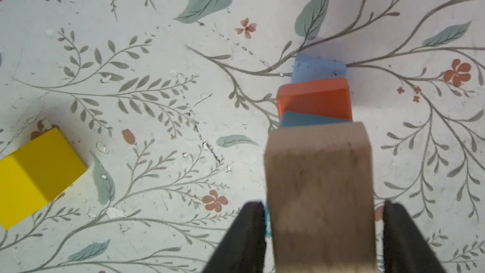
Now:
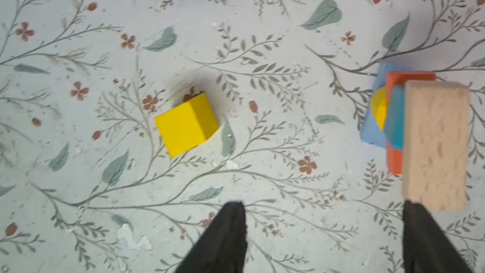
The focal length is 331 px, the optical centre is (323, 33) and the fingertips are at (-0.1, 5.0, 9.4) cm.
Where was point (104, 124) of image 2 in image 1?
out of view
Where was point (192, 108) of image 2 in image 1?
[17, 160]
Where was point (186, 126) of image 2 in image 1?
[16, 185]
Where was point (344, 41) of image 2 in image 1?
[240, 33]
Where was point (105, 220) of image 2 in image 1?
out of view
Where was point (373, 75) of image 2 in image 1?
[288, 75]
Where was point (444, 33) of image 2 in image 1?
[382, 5]
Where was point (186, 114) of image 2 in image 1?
[10, 172]
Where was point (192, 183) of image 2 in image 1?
[67, 240]
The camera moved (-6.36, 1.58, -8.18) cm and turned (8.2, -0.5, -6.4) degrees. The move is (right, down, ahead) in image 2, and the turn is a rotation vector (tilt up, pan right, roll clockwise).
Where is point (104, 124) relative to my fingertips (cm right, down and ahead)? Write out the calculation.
In image 1: out of view, so can't triangulate
Depth by eye ≈ 26.9 cm
Right of the camera ≈ -17.9 cm
Down from the camera ≈ 6.9 cm
Offset = (right, down, depth) − fingertips = (-17.9, 6.9, 26.9) − (-0.1, 5.0, 9.4) = (-17.8, 1.9, 17.5) cm
Between the fingers? no
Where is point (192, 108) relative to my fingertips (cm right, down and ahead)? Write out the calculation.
In image 1: (17, 160)
Lens distortion: small
Without the rotation = (17, 160) rotated by (-8.2, 0.5, 6.4) degrees = (-12, 179)
Shift in x = -12 − 192 = -204 px
Pixels from centre = -12 − 323 = -335 px
Depth = (focal length × move right − pixels from centre × move ahead) ÷ shift = (331 × (-6.36) − (-335) × (-8.18)) ÷ (-204) = (-2105.16 − 2740.3) ÷ (-204) = -4845.46 ÷ (-204) = 23.8 cm
Right of the camera ≈ -9.5 cm
Down from the camera ≈ 5.0 cm
Offset = (right, down, depth) − fingertips = (-9.5, 5.0, 23.8) − (-0.1, 5.0, 9.4) = (-9.4, 0.0, 14.4) cm
Between the fingers? no
